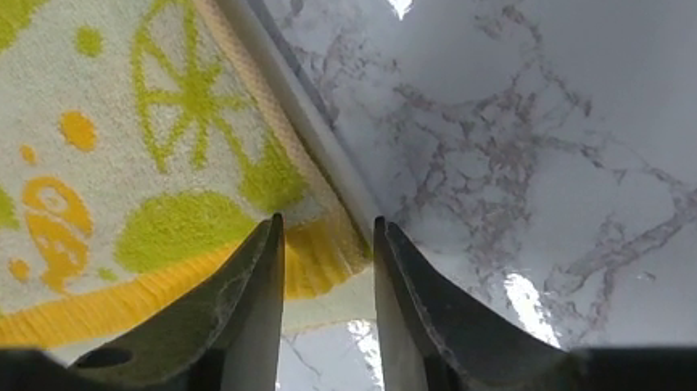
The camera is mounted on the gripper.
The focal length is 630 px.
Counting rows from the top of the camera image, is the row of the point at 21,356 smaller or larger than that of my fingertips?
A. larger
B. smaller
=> A
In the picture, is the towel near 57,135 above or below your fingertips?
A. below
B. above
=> B
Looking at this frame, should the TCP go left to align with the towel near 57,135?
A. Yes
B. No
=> A
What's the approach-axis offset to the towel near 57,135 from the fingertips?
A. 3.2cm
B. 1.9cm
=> A
